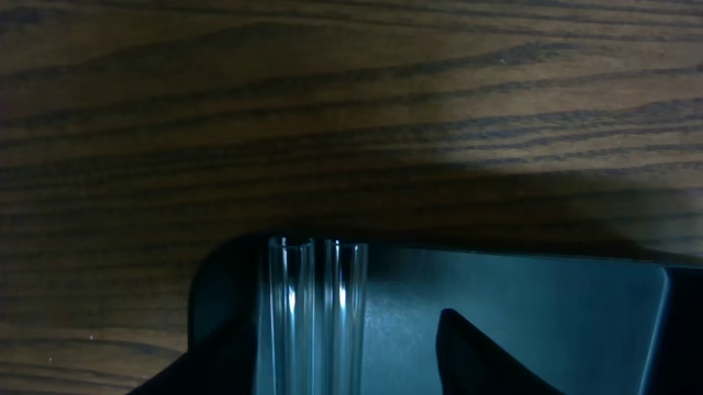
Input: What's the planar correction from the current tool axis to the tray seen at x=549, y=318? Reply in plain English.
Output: Shift 84 millimeters to the right and 36 millimeters down.
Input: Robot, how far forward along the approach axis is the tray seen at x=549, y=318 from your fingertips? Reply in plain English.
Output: 41 millimeters in the pointing direction.
